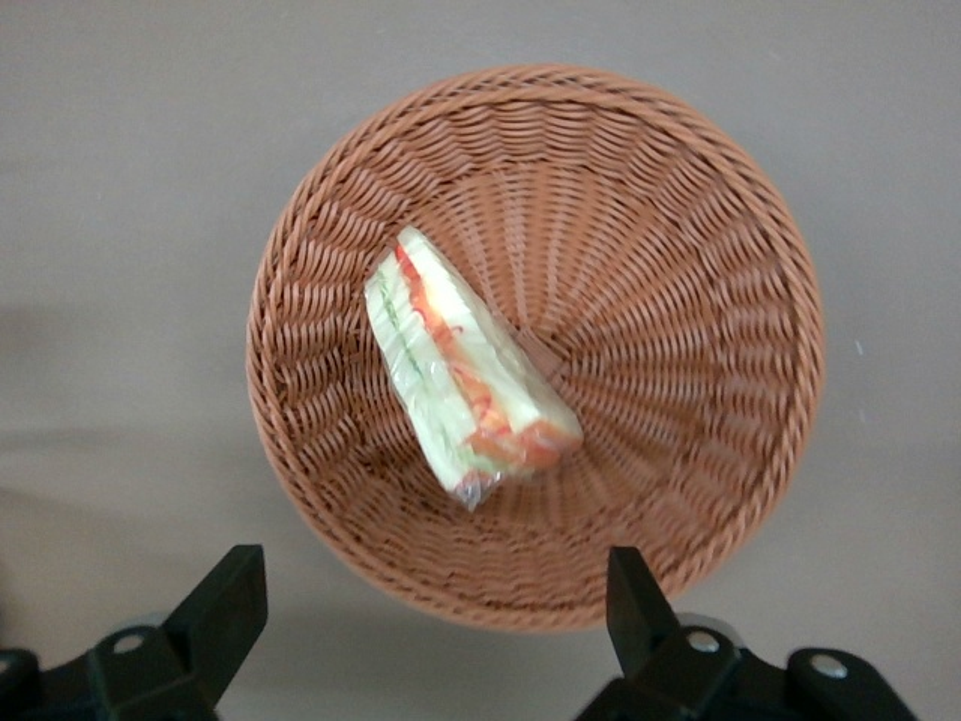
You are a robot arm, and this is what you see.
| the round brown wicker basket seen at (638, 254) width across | 288 millimetres |
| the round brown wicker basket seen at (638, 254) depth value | 324 millimetres |
